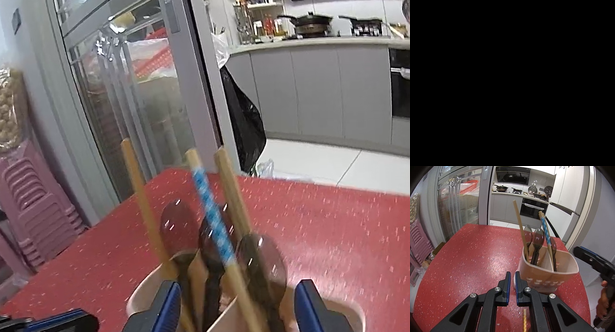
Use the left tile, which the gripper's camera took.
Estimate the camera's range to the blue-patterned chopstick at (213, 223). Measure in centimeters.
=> About 18.9 cm.
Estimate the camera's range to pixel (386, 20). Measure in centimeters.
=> About 165.2 cm.
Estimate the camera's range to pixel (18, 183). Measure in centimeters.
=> About 125.4 cm.
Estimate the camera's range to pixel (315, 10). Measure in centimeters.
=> About 201.6 cm.
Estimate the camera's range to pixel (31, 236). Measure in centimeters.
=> About 129.3 cm.
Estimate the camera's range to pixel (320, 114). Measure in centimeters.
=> About 193.0 cm.
